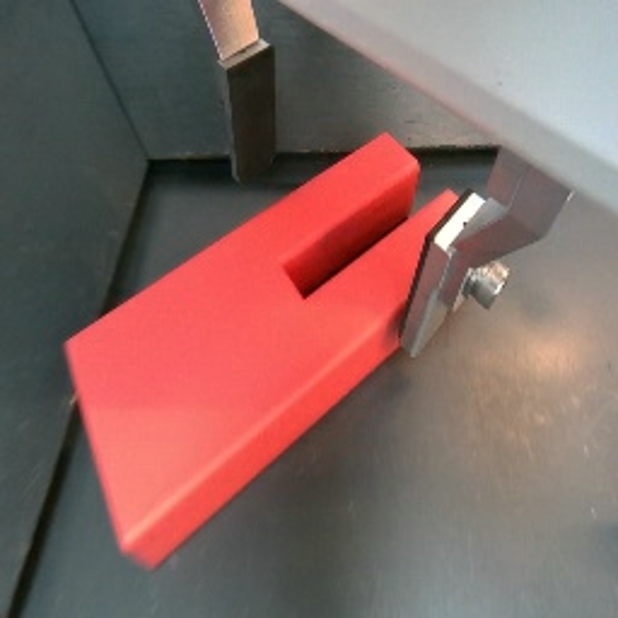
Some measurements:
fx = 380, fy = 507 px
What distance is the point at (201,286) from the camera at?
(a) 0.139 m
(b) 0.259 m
a
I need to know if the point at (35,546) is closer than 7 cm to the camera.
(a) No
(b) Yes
a
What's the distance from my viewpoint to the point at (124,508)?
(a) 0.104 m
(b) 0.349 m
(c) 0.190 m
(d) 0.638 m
a
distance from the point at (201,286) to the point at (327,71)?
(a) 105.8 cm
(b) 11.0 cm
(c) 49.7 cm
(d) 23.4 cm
b
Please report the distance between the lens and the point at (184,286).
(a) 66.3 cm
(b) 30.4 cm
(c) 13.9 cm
c
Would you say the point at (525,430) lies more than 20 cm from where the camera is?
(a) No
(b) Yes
a
